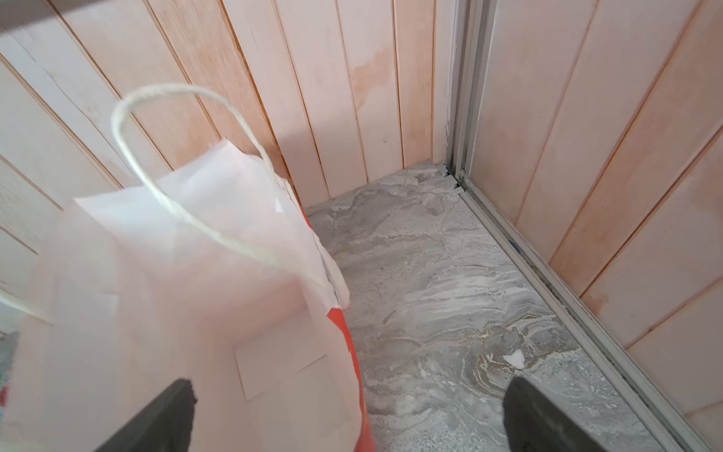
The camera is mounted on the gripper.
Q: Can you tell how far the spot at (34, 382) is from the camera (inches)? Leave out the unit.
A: 5.7
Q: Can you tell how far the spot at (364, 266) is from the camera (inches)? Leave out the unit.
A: 18.0
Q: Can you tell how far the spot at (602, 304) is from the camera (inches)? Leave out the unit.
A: 16.2
